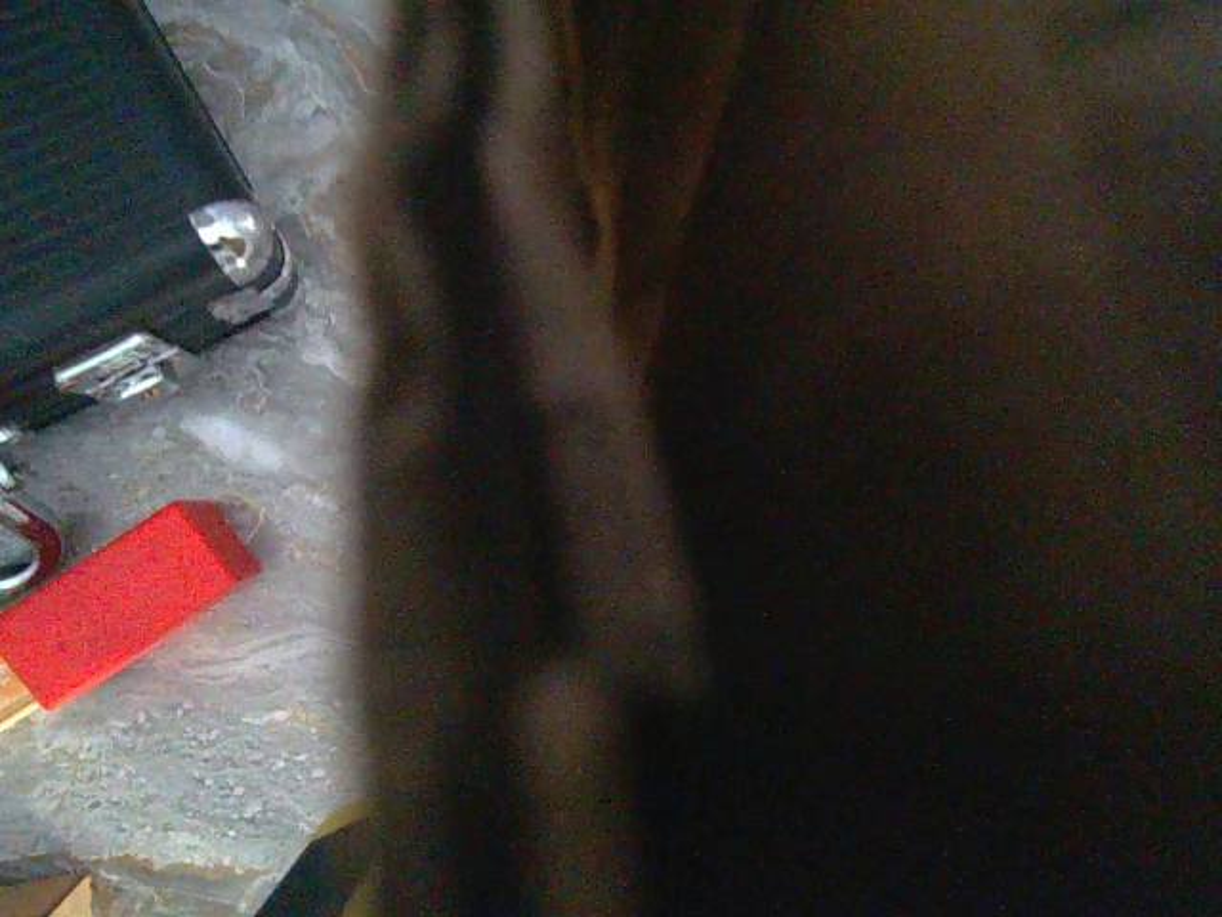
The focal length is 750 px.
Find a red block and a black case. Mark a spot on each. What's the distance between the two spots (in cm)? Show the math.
Red block: pixel (100, 616), depth ≈ 20.6 cm
Black case: pixel (142, 253), depth ≈ 18.0 cm
Offset across the image ≈ 9.8 cm
Depth offset = 20.6 - 18.0 = 2.6 cm
Straight-line distance = √(offset across the image² + depth offset²) = √(9.8² + 2.6²) = 10.1 cm
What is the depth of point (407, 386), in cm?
25.4
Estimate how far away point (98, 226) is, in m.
0.18
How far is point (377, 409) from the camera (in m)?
0.25
